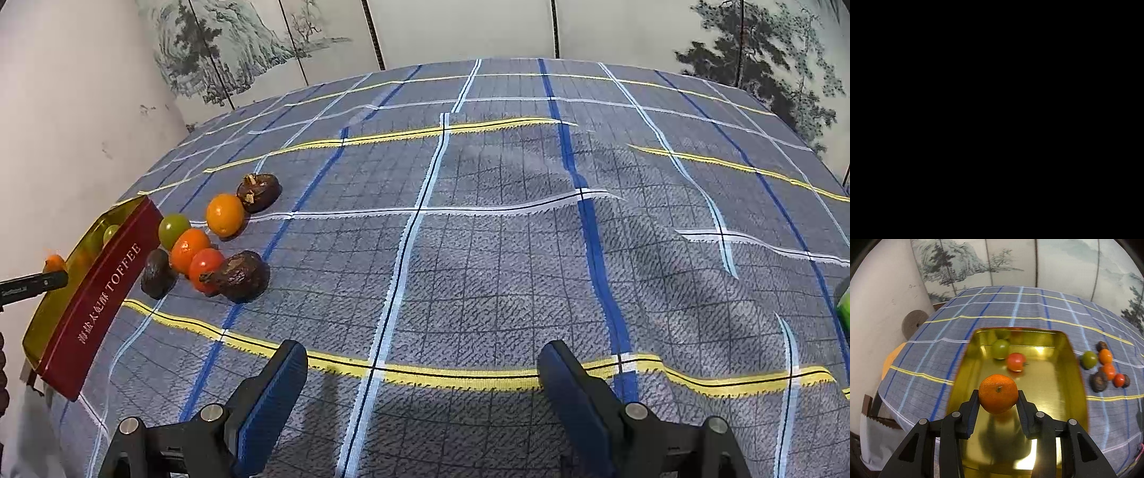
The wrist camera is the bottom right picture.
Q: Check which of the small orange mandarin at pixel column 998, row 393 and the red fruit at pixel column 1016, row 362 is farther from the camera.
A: red fruit
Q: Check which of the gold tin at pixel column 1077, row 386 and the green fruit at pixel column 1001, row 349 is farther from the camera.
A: green fruit
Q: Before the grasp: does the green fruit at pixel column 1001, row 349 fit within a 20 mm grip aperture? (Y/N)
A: N
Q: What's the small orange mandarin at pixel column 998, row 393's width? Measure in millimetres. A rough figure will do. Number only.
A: 38
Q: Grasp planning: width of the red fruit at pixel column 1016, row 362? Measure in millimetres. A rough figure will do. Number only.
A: 30
